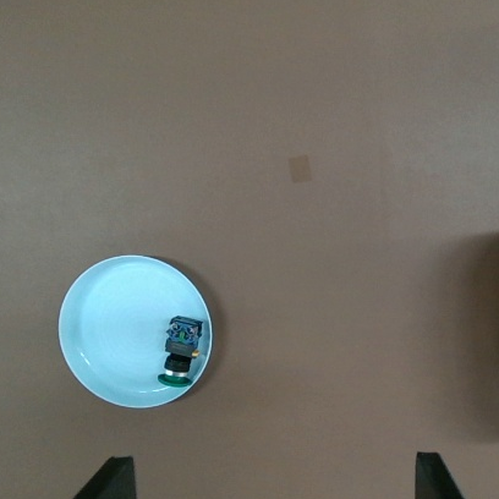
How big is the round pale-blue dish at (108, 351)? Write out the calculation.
True size ≈ 18.3 cm
Opposite edges: (59, 332), (212, 332)
Size in the image = 212 − 59 = 153 px
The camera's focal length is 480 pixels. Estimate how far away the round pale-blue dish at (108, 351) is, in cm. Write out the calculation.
Distance from the camera = focal length × true size / size in the image = 480 × 18.3 / 153 = 57.4 cm
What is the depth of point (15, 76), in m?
0.542
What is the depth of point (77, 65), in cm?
53.8
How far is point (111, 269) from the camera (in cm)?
56.7
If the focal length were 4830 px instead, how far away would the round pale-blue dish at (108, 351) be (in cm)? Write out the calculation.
Distance from the camera = focal length × true size / size in the image = 4830 × 18.3 / 153 = 577.7 cm
